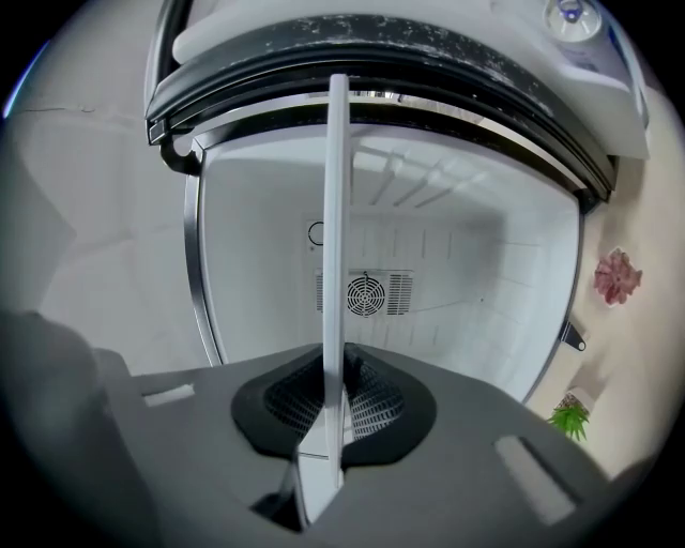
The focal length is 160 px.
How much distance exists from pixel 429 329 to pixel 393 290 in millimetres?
135

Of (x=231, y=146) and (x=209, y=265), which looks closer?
(x=231, y=146)

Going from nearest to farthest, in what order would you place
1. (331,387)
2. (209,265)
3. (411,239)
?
(331,387), (209,265), (411,239)

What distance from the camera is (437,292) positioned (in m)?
0.320

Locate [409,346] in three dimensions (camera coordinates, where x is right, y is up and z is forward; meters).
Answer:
(0.156, -0.177, 0.347)

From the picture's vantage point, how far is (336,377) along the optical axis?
0.276ft

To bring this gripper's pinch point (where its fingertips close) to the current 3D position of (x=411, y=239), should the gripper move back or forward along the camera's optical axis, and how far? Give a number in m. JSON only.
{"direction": "forward", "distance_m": 0.190}

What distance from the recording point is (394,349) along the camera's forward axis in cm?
35.0

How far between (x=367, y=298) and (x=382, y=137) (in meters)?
0.283

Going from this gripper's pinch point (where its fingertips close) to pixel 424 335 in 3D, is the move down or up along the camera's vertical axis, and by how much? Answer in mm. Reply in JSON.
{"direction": "down", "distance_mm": 97}

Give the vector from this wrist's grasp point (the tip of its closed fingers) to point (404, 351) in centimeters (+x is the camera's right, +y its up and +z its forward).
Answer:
(15.2, -13.9, 24.3)

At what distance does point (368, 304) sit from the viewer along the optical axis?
0.331 metres

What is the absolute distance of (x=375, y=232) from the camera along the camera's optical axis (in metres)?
0.299

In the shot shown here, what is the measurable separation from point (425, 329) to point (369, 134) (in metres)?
0.376

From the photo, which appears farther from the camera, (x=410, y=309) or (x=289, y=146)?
(x=410, y=309)

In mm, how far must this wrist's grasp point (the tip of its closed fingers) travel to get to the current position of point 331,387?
28

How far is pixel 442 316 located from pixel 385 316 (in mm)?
135

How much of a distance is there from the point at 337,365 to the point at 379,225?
0.259 m

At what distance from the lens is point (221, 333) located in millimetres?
129

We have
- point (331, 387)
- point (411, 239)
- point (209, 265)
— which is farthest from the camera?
point (411, 239)

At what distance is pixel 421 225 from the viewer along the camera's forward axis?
0.284 meters

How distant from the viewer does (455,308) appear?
0.323 meters

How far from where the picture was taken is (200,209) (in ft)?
0.330

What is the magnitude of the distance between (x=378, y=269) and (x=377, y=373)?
0.258 m

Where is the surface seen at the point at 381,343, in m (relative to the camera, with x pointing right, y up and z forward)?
(0.088, -0.165, 0.349)

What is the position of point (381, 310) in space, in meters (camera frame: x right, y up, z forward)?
(0.081, -0.084, 0.334)

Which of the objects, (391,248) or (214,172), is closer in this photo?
(214,172)
